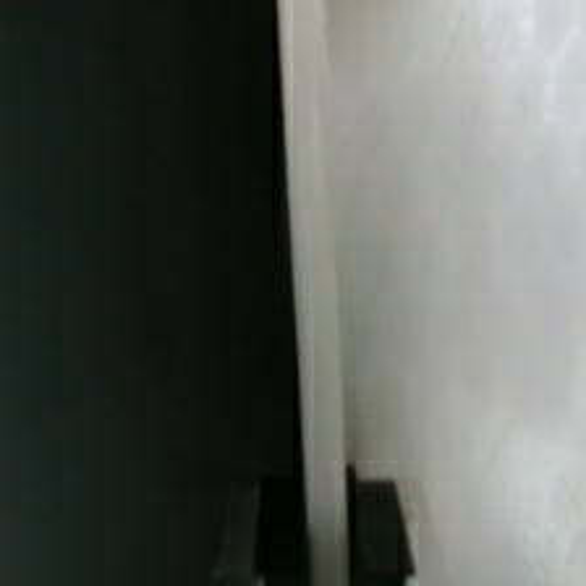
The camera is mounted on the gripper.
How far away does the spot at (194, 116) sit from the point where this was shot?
9.7 centimetres
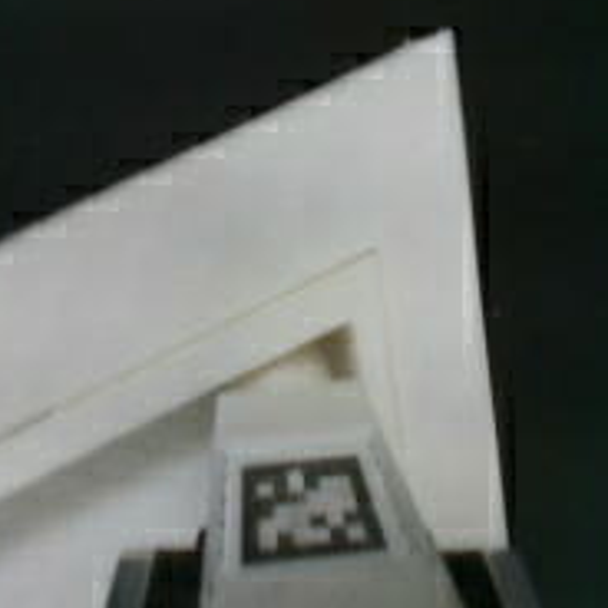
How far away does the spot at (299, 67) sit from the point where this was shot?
13.1 centimetres
